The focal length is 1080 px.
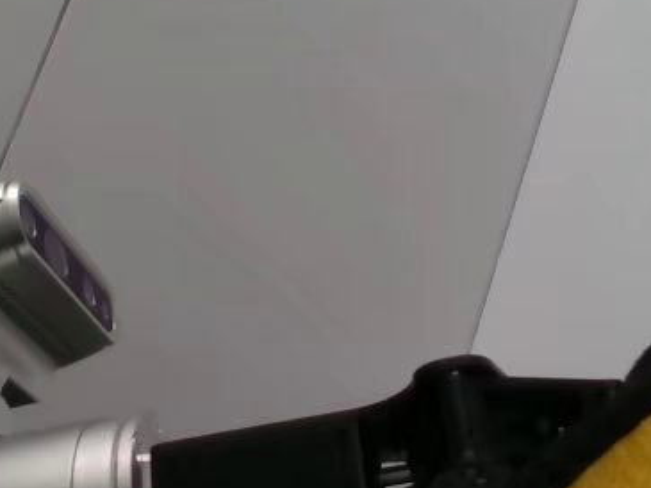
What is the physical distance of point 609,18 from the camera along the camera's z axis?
0.834 meters

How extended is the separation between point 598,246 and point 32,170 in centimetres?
39.3

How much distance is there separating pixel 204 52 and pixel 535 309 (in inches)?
12.17

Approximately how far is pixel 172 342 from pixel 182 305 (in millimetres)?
24

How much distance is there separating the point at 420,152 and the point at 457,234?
71 millimetres

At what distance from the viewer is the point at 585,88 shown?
0.830m

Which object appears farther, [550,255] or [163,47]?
[550,255]

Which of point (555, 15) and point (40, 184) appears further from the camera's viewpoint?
point (555, 15)

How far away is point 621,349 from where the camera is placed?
2.375 ft

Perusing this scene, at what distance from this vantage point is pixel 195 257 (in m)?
0.679

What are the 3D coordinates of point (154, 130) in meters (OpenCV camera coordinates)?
(-0.106, -0.070, 0.659)

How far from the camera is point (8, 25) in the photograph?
604 millimetres

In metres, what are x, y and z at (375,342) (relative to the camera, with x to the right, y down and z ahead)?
(0.035, 0.070, 0.766)

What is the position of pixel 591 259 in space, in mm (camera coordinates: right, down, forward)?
(186, 10, 769)

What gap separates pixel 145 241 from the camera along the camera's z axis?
659mm

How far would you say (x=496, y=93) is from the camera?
827mm

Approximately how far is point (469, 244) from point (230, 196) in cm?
21.3

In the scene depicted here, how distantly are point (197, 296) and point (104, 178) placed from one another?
97 millimetres

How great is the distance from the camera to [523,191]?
84.8cm

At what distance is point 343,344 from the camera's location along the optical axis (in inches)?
29.48

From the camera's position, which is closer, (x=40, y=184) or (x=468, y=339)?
(x=40, y=184)
